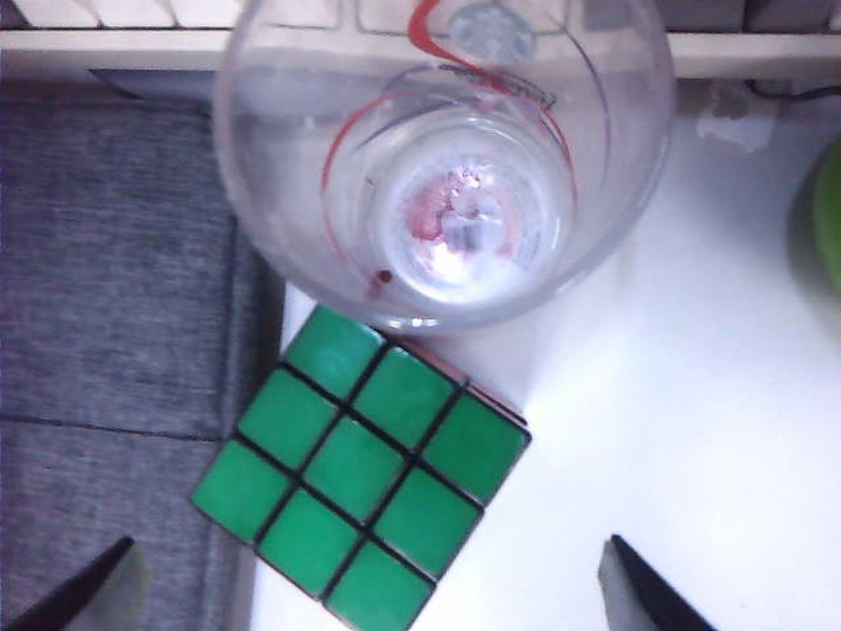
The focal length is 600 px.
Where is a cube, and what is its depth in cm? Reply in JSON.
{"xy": [241, 487], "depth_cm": 16.7}
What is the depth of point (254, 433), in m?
0.167
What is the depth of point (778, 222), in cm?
17.9
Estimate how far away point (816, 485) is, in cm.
17.3
